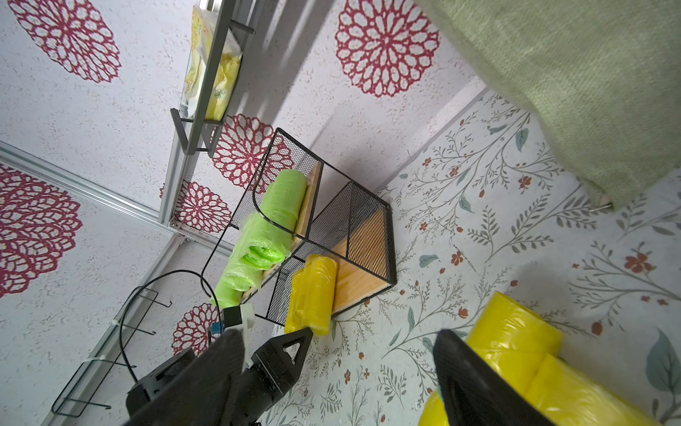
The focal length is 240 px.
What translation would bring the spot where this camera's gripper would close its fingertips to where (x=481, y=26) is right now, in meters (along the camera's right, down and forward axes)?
(0.090, -0.157, 0.054)

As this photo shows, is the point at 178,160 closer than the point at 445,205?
No

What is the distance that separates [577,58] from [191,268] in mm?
902

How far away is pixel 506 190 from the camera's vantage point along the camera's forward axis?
281 mm

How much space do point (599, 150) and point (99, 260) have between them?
0.966 meters

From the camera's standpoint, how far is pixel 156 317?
0.643 meters

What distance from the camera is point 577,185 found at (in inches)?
8.76

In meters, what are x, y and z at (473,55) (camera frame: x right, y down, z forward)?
(0.100, -0.104, 0.174)

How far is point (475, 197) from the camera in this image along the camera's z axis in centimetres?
31.5

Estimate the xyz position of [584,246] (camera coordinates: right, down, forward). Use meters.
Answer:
(0.208, 0.030, 0.200)

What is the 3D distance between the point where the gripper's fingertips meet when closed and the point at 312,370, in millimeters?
441

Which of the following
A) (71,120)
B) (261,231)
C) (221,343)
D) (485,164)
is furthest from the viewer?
(71,120)

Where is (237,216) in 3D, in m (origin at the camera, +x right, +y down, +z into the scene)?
(-0.237, 0.017, 0.561)

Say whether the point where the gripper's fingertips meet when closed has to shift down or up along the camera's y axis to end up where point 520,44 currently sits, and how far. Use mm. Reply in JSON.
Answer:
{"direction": "up", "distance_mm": 148}

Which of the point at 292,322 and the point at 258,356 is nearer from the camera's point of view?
the point at 258,356

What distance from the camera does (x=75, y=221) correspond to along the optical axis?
25.49 inches

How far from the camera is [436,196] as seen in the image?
0.379 metres

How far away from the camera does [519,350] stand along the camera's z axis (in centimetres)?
17.2

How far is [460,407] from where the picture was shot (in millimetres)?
80

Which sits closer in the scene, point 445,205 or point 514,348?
point 514,348

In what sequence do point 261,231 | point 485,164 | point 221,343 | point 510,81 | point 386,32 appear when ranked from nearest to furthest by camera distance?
point 221,343
point 510,81
point 261,231
point 485,164
point 386,32

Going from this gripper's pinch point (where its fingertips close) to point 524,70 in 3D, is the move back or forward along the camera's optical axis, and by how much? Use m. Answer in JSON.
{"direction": "forward", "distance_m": 0.067}

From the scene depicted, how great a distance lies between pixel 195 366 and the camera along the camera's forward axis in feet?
0.237

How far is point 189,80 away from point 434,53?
42.4 cm

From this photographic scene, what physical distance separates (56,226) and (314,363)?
0.747 meters

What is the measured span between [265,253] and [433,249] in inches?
9.31
